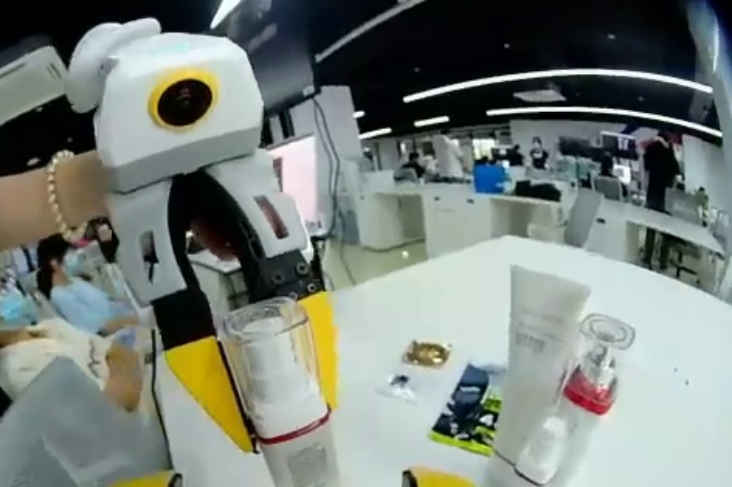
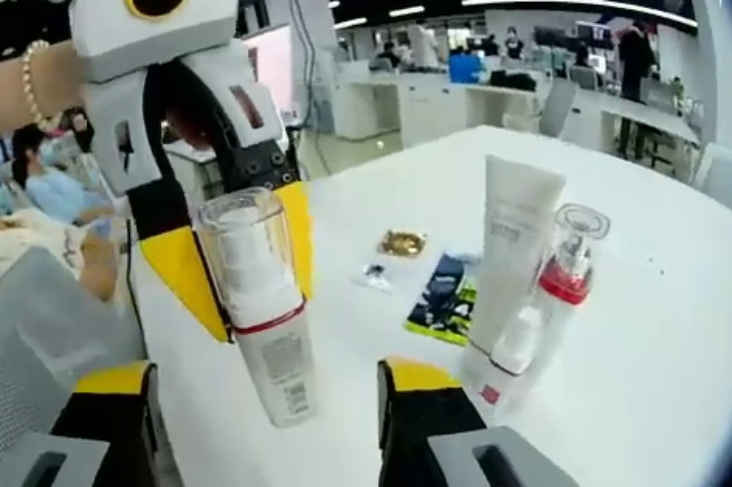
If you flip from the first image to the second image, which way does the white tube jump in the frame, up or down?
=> Up
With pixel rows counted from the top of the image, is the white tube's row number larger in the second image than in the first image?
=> No
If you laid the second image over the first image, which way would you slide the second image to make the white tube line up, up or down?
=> Down
